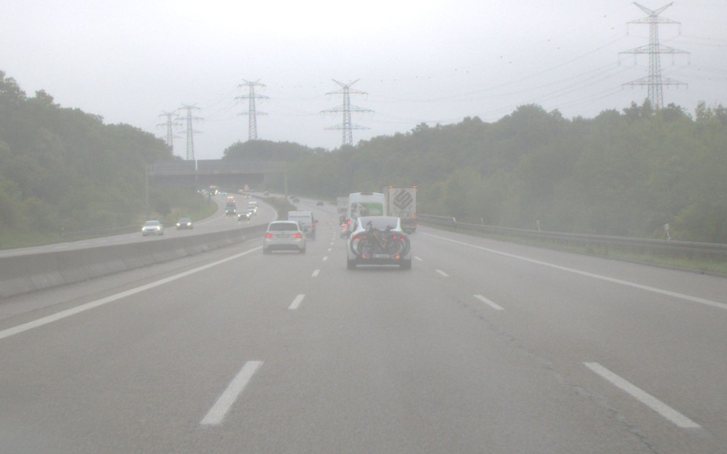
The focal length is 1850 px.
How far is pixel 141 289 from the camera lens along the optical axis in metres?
37.4

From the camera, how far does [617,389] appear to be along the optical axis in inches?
640

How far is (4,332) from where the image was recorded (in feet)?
79.7

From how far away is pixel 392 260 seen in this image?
52.2m

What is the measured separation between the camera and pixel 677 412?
1463cm

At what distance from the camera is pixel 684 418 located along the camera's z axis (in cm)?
1409

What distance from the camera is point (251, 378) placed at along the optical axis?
17430 mm

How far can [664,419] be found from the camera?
14220 millimetres

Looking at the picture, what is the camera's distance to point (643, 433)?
43.9 ft
